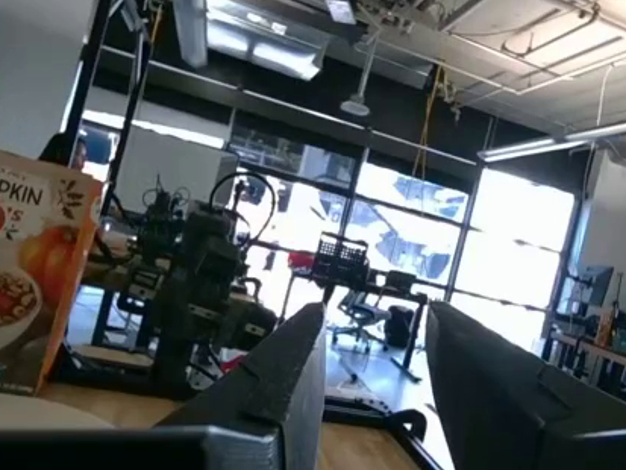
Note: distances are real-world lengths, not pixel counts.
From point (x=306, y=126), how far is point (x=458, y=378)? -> 495.0 cm
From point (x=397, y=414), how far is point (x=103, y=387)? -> 47.1 cm
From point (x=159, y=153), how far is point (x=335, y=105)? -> 179.4 cm
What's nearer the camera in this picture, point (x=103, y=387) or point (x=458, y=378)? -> point (x=458, y=378)
